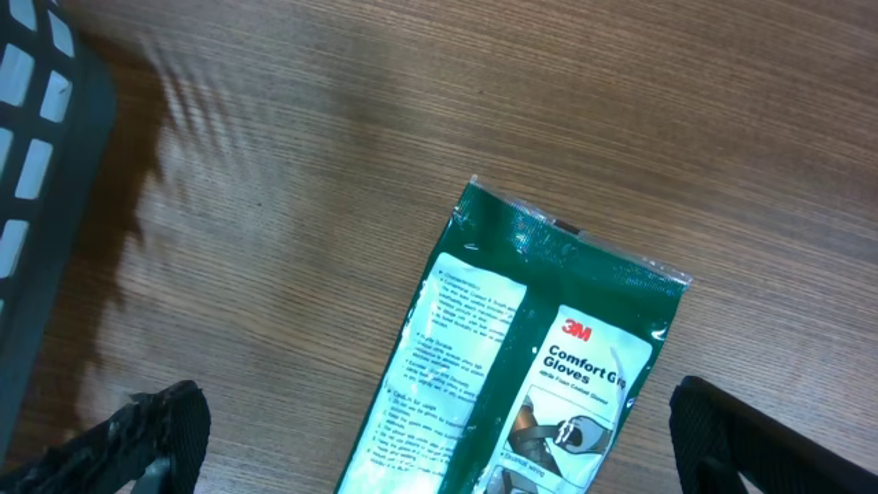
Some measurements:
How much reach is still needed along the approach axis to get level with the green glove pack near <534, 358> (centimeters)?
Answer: 11.9 centimeters
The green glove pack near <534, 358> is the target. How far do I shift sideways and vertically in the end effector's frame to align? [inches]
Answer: 2.0 inches to the right, 3.4 inches down
